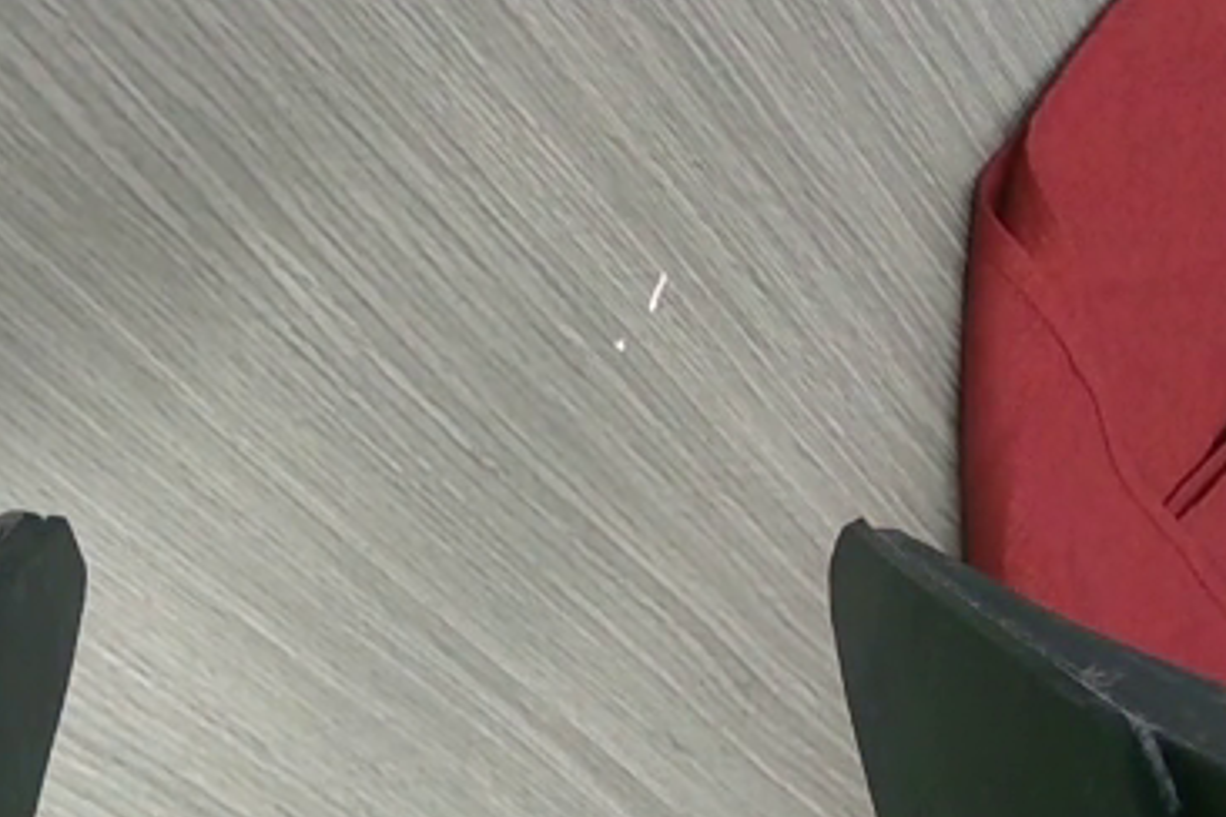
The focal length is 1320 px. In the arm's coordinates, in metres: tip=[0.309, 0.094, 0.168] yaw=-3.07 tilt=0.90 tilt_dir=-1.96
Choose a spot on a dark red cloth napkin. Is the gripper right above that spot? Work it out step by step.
Dark red cloth napkin: pixel (1204, 286)
Where the gripper would land: (106, 409)
Gap right in the image: about 0.386 m
Gap up in the image: about 0.024 m
Image right, in the arm's axes = (cos(yaw), sin(yaw)) = (cos(-3.07), sin(-3.07)) = (-0.997, -0.072)
Image up, in the arm's axes = (-sin(yaw), cos(yaw)) = (0.072, -0.997)
Move = gap right * image right + gap up * image up = 0.386 * (-0.997, -0.072) + 0.024 * (0.072, -0.997) = (-0.383, -0.052) m
Goal = tip + move = (0.309, 0.094) + (-0.383, -0.052) = (-0.074, 0.042) m
Distance to move = sqrt((-0.383)^2 + (-0.052)^2) = 0.387 m
Lined up (within 0.02 m)? 0.387 >= 0.02, so no
